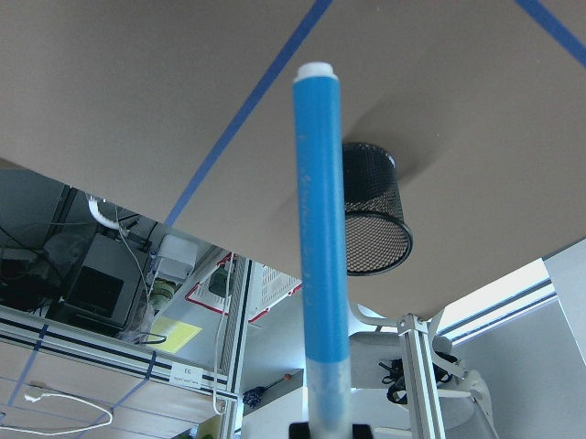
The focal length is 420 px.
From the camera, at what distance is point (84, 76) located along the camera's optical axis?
37.6 cm

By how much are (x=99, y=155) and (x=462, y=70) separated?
36.5cm

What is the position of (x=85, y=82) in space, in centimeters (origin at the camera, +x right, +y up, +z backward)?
(-18.7, 12.2, -38.0)

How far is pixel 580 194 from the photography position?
45.8cm

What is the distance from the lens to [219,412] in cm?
111.2

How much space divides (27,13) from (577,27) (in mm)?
429

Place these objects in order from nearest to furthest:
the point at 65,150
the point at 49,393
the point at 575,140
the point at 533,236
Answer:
1. the point at 575,140
2. the point at 65,150
3. the point at 533,236
4. the point at 49,393

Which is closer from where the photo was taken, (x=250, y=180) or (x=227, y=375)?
(x=250, y=180)

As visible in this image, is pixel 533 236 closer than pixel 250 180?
No

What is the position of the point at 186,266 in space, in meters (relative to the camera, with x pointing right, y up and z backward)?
(-0.449, -0.205, -1.773)

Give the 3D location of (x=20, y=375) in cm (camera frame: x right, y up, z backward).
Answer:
(-66.9, -38.7, -103.1)

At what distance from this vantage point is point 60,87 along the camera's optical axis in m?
0.385

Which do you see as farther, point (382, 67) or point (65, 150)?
point (65, 150)

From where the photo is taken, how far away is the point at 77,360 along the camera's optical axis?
3.145ft

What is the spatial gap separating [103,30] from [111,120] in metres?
0.093

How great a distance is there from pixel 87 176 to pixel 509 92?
0.437 meters

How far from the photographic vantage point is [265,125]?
40.7cm

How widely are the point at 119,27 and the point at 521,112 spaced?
353mm

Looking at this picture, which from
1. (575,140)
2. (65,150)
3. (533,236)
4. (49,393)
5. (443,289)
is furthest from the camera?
(49,393)

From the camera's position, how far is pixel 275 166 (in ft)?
1.481

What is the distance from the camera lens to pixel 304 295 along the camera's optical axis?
0.122 meters

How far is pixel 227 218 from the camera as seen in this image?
20.65 inches

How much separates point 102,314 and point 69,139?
1220mm
